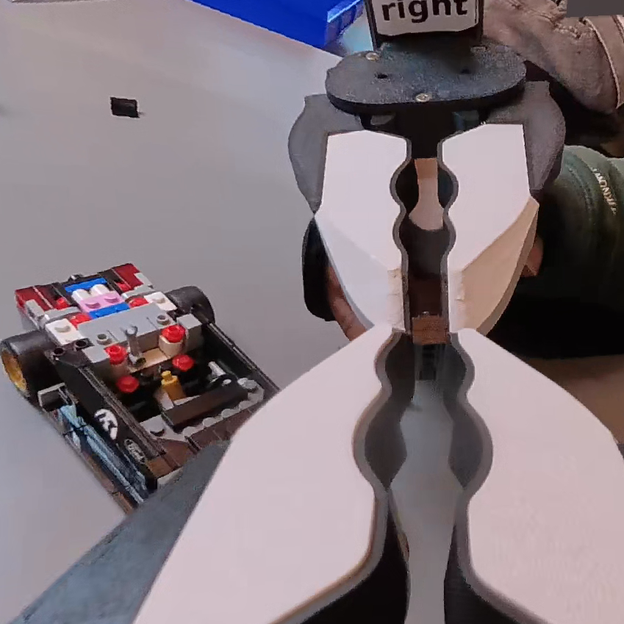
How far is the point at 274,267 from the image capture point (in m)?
0.35

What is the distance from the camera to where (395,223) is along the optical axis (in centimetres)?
16.7

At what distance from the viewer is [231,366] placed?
26.1 cm

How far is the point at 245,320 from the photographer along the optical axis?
317 millimetres

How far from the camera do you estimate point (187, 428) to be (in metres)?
0.22

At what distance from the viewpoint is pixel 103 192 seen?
1.234ft

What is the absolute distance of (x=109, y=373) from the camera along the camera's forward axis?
0.811 ft

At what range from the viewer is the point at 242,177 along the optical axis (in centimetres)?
42.4
